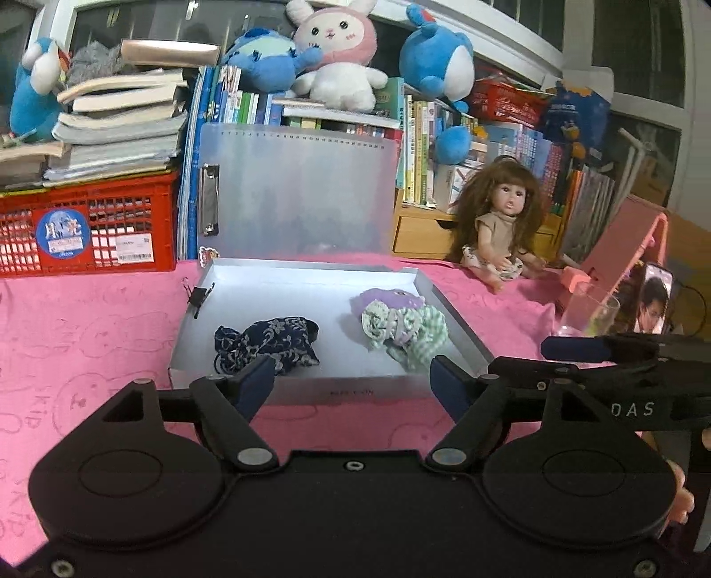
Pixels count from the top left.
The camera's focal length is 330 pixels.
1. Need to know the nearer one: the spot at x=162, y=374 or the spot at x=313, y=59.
spot at x=162, y=374
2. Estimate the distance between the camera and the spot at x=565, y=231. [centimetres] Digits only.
76
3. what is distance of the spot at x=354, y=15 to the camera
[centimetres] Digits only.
49
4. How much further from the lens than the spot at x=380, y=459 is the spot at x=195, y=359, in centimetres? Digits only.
22
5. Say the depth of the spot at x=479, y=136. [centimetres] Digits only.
62
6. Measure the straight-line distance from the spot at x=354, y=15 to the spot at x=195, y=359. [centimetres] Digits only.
64
